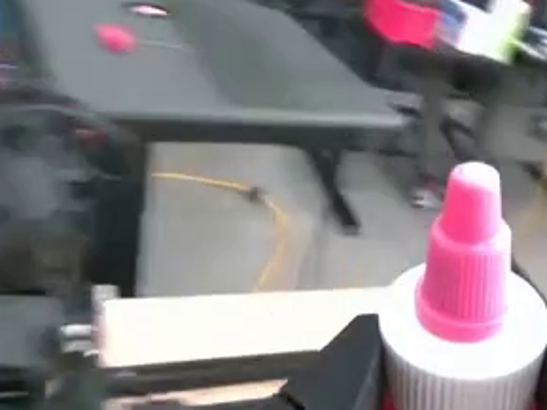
Can you see whether point (110, 276) or point (483, 59) is farther from the camera?
point (483, 59)

what depth is point (184, 203) at
(in feet) Number only.
7.8

What is the depth value of point (508, 4) (feet)? Number only.
7.1

What's the straight distance from point (483, 59) over to point (508, 4) (feet)? Number only.
0.7

Give me the range from the camera to point (460, 229). (in feet) Number only.
0.3

